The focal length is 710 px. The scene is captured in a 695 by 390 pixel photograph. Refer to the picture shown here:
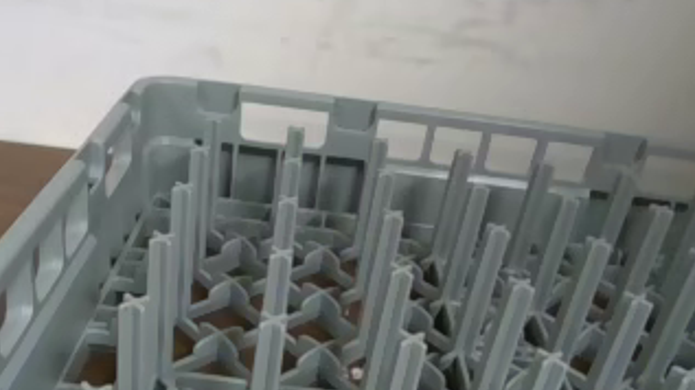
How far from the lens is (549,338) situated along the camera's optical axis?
0.410 metres

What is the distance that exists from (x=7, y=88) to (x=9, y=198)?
12.6cm

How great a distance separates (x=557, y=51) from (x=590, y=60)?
0.028m

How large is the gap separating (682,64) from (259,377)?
0.451 metres

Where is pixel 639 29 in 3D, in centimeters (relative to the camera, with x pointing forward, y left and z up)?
(58.9, -22.4, 12.7)

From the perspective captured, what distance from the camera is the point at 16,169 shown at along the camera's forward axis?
0.559m

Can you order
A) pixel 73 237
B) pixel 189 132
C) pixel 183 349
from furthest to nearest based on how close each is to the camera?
pixel 189 132 > pixel 183 349 > pixel 73 237

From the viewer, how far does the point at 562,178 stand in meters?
0.556

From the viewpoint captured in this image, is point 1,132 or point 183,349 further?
point 1,132

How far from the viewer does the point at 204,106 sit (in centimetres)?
49.9

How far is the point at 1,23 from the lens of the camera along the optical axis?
1.854 feet

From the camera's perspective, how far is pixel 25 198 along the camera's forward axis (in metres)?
0.514

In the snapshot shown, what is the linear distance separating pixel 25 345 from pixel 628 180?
15.51 inches

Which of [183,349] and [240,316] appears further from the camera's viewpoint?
[240,316]

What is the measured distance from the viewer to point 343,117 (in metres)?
0.511

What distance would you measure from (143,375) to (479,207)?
0.884 ft

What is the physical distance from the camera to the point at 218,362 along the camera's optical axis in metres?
0.353

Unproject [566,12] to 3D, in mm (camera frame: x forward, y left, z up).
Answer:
(582, -167, 140)

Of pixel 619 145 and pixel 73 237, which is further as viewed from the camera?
pixel 619 145

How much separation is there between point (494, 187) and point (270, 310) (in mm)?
213

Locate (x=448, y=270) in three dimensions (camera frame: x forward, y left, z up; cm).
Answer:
(46.5, -6.4, -5.0)

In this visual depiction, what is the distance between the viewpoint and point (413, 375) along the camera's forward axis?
274 mm

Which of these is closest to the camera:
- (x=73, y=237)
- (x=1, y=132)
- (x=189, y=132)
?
(x=73, y=237)
